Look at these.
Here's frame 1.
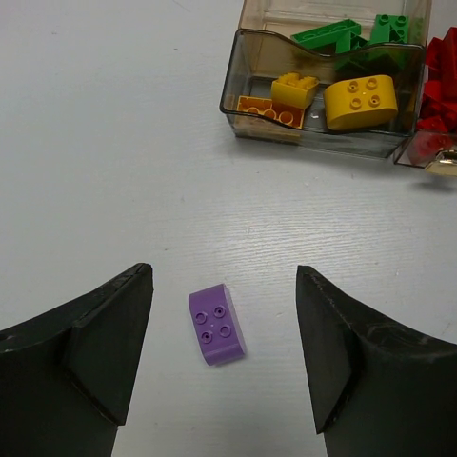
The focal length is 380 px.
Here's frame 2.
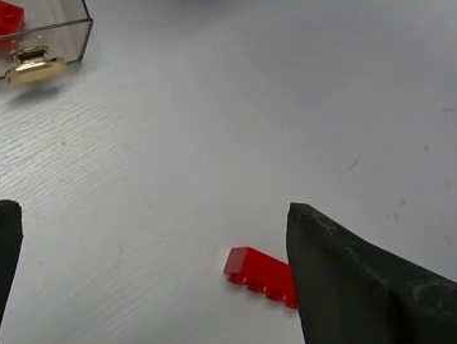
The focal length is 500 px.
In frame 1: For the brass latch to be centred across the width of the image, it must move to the left.
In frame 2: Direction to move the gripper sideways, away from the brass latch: right.
